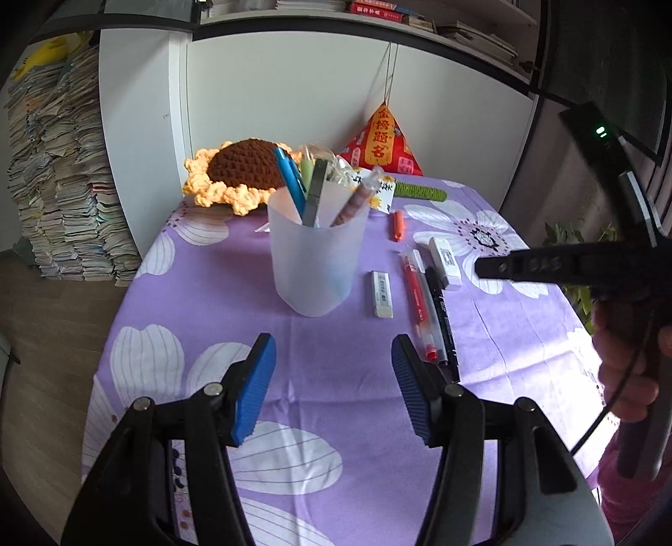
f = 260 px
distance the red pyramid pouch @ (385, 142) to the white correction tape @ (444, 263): 36.8 cm.
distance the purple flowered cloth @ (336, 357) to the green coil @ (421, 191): 33.2 cm.
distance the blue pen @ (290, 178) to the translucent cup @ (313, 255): 6.6 cm.
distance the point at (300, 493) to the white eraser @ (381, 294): 18.4 cm.
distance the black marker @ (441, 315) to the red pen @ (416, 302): 2.9 cm.
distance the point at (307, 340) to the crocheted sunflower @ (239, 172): 22.5 cm.
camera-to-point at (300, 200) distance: 19.7 cm.
